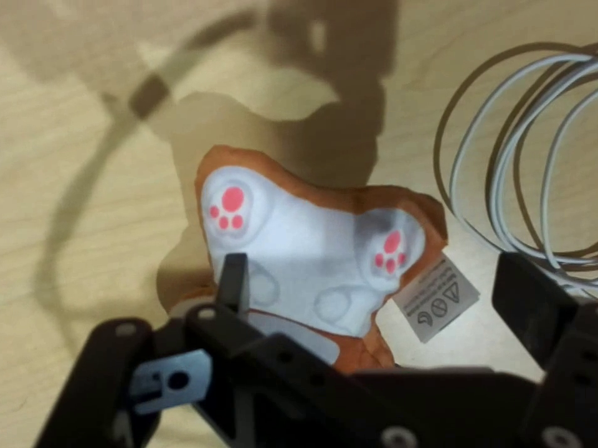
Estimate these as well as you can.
sensor-to-spot at pixel [86, 40] distance (centimeters) ... 19.5
farther object (the spot at pixel [326, 130] | the spot at pixel [476, 329]) ... spot at pixel [476, 329]
3D distance between the spot at pixel [86, 40] and the spot at pixel [326, 130] (centimeters) ... 11.2
the spot at pixel [344, 177] depth value (centimeters) ... 22.4
real distance the spot at pixel [538, 38] to the spot at pixel [280, 152] (centimeters) ... 12.6
range to the spot at pixel [538, 38] (centimeters) ... 20.7
Euclidean the spot at pixel [344, 177]–the spot at pixel [476, 329] (centimeters) ... 11.9
